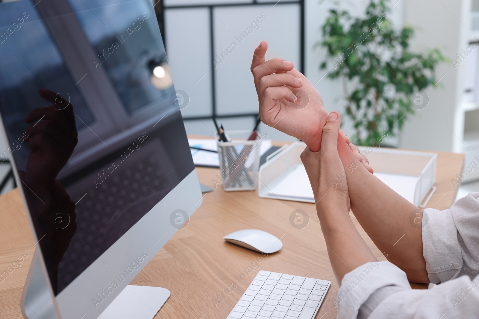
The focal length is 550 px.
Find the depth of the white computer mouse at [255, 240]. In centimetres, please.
76.7 centimetres.

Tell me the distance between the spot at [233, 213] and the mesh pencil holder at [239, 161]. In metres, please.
0.118 metres.

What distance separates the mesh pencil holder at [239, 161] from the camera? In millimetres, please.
971 millimetres.

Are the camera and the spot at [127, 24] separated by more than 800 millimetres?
Nope.

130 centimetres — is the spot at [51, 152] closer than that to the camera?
Yep.

